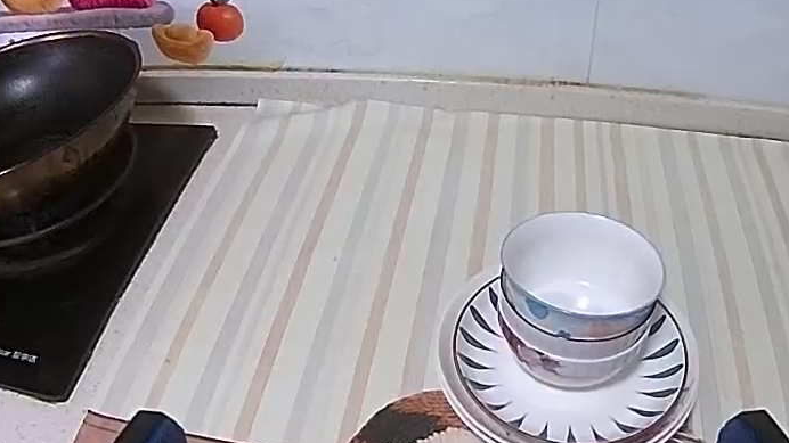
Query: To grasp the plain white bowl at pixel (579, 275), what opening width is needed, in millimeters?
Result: Approximately 114 mm
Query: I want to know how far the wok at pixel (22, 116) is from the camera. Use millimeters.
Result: Approximately 697 mm
